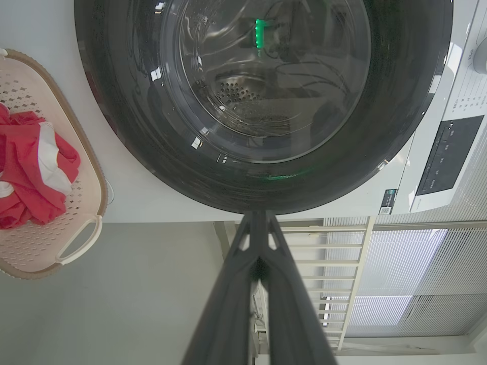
(1) Could you estimate how much farther the surface at (380, 309) is from the camera than the door seen at (263, 101)? Use feet.
Solution: 6.7 feet.
(2) Could you estimate how much farther the surface at (439, 217) is from the camera than the surface at (56, 117)? Use feet.
Solution: 4.4 feet.
(3) Could you estimate how much farther the surface at (393, 273) is from the camera than the surface at (360, 235)? Use feet.
Solution: 1.2 feet.
(4) The surface at (450, 257) — depth? Use feet.
Solution: Approximately 6.5 feet.
(5) At what distance from the camera does the surface at (473, 241) appear? Use feet.
Solution: 6.1 feet from the camera.
(6) I need the actual distance from the surface at (360, 235) to the surface at (56, 117), not the on-screen one. Use feet.
Solution: Around 6.1 feet.
